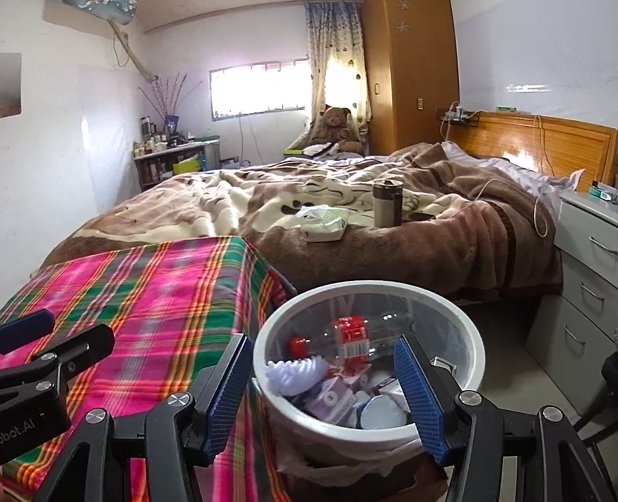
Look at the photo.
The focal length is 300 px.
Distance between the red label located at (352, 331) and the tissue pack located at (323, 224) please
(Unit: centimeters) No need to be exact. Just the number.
40
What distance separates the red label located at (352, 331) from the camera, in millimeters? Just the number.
329
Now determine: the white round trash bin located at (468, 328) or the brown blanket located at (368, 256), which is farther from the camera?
brown blanket
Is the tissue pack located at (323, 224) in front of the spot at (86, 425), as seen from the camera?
no
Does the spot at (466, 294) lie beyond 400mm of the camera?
yes
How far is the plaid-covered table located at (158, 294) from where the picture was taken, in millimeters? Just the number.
402
